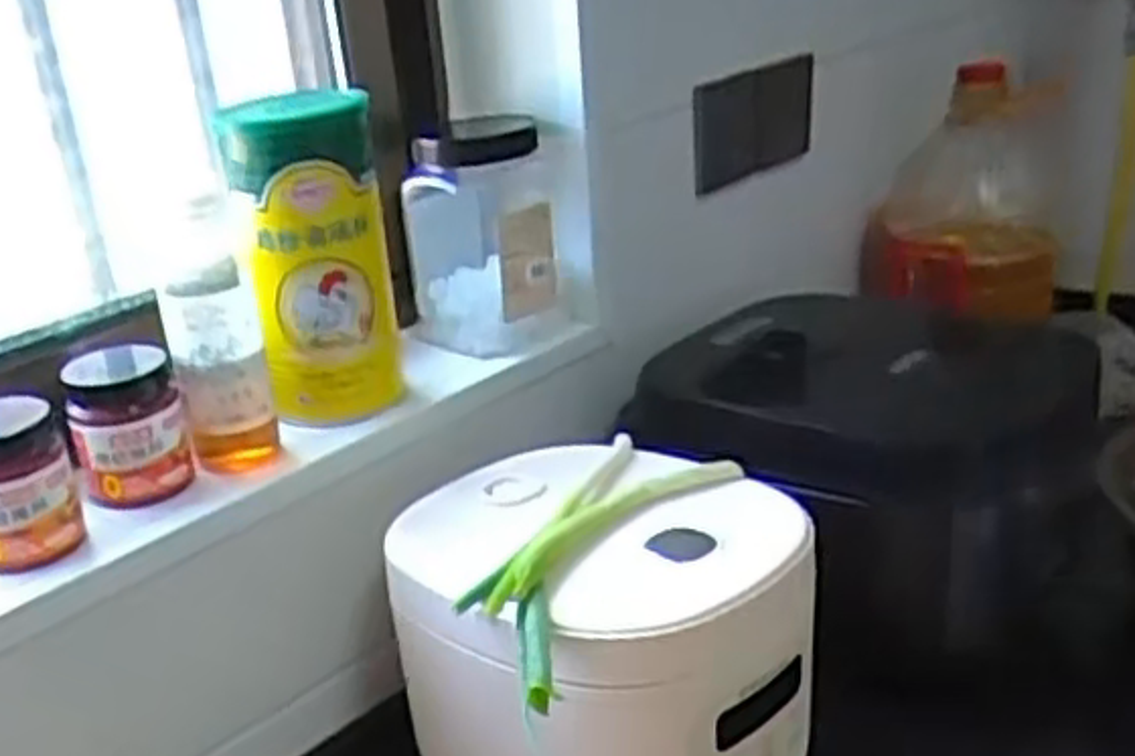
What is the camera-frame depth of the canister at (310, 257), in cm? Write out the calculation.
Opposite edges: (289, 93), (334, 427)
Real size across the view: about 22.1 cm
Size in pixels = sqrt((334 - 289)^2 + (427 - 93)^2) = 337 px
Focal length: about 1220 px
Depth = focal length * real size / size in pixels = 1220 * 22.1 / 337 = 80.0 cm
